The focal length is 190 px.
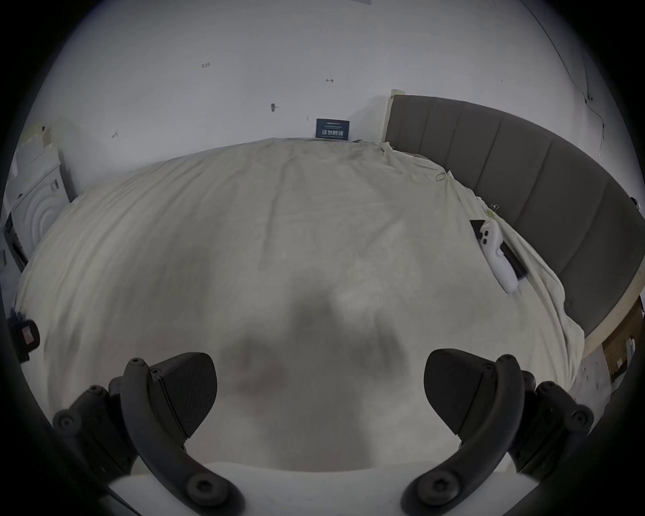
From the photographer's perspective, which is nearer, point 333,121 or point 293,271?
point 293,271

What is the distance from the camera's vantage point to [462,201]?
367 millimetres

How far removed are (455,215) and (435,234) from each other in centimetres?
11.0

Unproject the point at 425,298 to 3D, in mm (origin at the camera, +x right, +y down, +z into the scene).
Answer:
(119, 47, 198)

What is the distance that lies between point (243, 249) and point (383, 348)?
0.657 ft

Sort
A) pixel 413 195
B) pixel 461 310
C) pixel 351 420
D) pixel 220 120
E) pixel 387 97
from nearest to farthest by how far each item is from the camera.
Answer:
1. pixel 351 420
2. pixel 461 310
3. pixel 413 195
4. pixel 220 120
5. pixel 387 97

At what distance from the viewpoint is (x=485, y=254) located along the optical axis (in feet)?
0.809

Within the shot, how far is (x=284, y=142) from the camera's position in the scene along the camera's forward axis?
2.363 ft

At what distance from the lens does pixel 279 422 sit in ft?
0.359

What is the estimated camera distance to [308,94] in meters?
0.702

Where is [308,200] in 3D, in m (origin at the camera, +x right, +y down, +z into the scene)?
(-0.025, -0.102, 0.326)

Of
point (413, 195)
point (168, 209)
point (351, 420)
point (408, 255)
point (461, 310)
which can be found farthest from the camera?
point (413, 195)

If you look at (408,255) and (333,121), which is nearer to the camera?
(408,255)

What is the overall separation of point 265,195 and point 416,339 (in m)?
0.327

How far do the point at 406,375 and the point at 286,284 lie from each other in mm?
151

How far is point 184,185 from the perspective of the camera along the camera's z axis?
14.90 inches

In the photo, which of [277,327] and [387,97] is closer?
[277,327]

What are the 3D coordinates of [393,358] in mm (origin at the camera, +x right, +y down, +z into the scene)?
(65, 92, 151)

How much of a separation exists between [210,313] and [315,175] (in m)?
0.358

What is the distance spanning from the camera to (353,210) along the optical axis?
0.310 m

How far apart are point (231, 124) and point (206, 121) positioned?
5.46 inches

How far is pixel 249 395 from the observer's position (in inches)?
4.79

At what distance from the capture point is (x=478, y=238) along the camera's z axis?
0.904 ft
